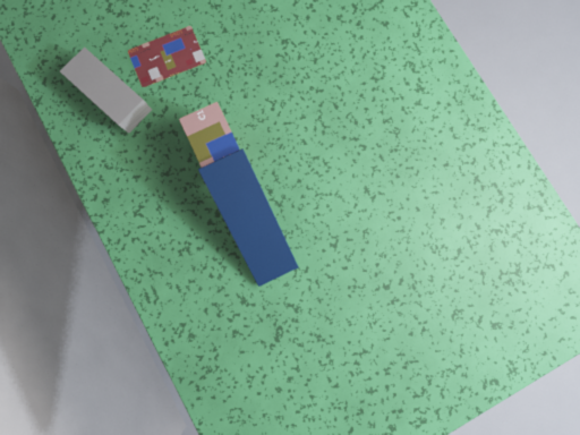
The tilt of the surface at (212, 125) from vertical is 90 deg.
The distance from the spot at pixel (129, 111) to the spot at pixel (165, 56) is 9.4 centimetres.
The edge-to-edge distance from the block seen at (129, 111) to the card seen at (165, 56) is 1.3 centimetres.
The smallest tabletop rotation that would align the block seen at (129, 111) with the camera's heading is 48 deg.
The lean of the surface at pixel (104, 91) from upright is 90 deg.
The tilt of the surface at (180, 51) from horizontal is 0 deg.
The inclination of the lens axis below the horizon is 83 deg.
